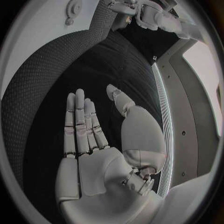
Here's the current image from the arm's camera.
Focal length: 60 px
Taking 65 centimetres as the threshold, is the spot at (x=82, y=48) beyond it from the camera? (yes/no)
no
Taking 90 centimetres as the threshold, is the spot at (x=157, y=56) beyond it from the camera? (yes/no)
yes
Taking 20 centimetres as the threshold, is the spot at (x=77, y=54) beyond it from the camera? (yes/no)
yes
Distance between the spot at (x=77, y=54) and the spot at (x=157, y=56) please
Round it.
306 centimetres
